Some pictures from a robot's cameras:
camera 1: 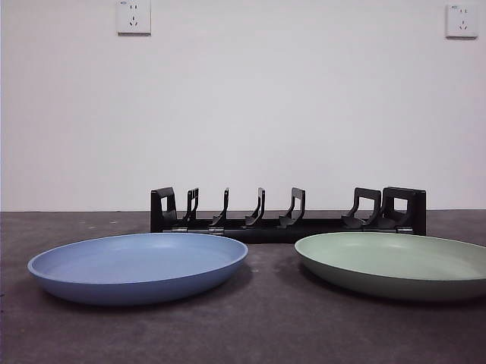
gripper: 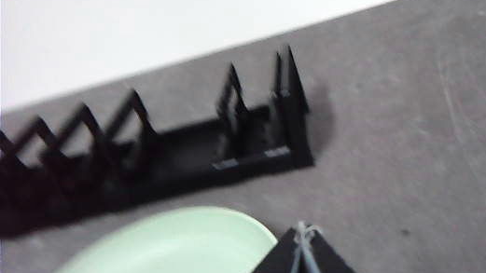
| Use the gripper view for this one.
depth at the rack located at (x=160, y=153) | 477 millimeters |
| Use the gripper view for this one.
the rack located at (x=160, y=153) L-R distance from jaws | 165 millimeters left |
